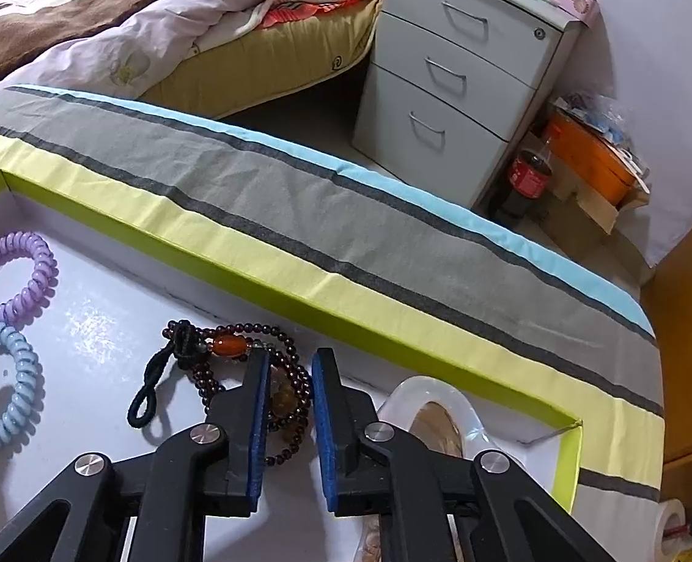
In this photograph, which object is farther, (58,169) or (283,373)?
(58,169)

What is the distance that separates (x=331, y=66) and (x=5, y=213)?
2.553 ft

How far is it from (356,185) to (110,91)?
423 millimetres

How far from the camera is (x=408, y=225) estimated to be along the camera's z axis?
190 millimetres

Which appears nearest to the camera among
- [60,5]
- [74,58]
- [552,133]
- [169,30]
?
[74,58]

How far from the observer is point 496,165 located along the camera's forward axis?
78.7cm

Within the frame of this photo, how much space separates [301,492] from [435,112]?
2.778 feet

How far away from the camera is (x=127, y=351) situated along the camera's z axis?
123mm

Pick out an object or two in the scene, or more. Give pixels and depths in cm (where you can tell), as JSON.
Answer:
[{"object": "light-blue coil band", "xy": [2, 399]}, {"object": "purple coil band", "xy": [8, 277]}, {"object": "cola bottle", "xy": [528, 177], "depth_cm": 81.7}, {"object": "orange bin", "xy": [589, 161], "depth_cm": 79.3}, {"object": "tape roll", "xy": [669, 520]}, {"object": "clear bangle", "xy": [431, 405]}]

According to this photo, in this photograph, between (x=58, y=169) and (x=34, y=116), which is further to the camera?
(x=34, y=116)

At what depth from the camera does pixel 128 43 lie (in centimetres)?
37.7

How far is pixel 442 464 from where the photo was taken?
0.077 m

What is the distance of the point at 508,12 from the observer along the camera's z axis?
53.0 cm

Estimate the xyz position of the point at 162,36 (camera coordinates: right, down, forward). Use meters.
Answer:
(-0.254, -0.358, 0.414)

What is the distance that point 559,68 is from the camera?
28.17 inches

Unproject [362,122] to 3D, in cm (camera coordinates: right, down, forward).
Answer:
(5.3, -42.1, 94.2)

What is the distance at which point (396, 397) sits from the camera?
0.108 metres

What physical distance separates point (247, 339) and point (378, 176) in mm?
124
